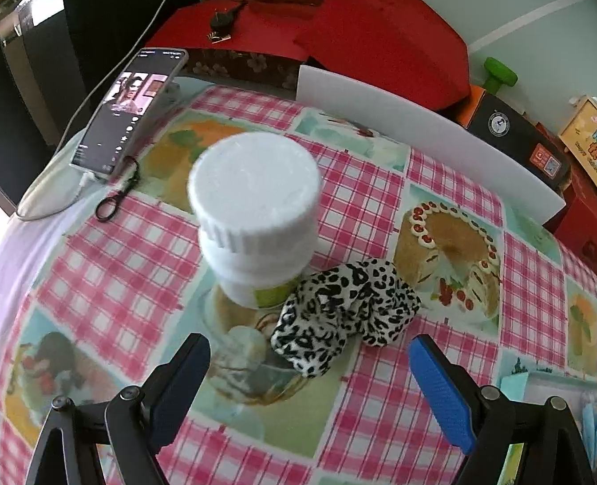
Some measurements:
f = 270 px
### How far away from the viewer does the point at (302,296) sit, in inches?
Its depth is about 5.7 inches.

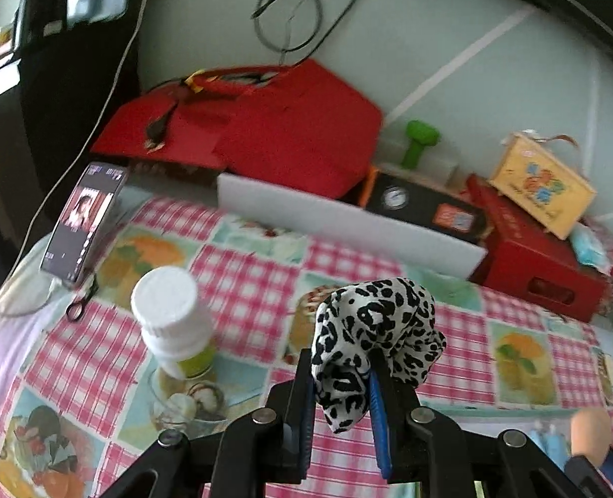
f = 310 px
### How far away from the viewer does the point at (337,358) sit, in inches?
Its depth is about 3.7 inches.

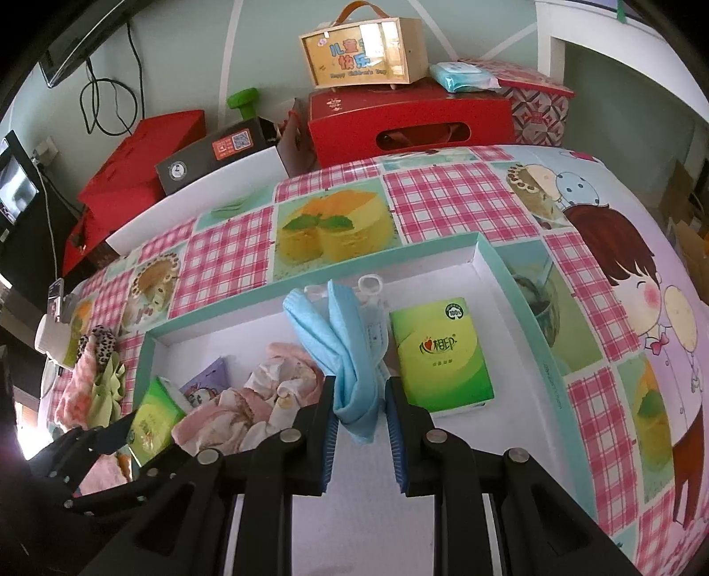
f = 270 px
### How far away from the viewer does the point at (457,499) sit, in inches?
Its depth is about 2.0 inches.

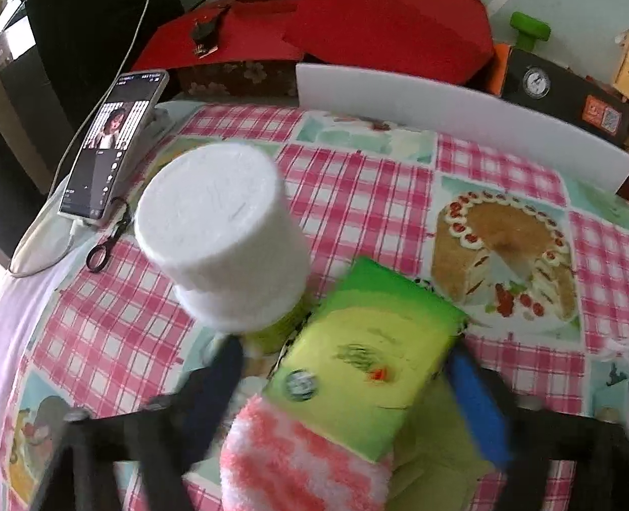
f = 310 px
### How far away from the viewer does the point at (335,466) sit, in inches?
Its depth is about 3.6 inches.

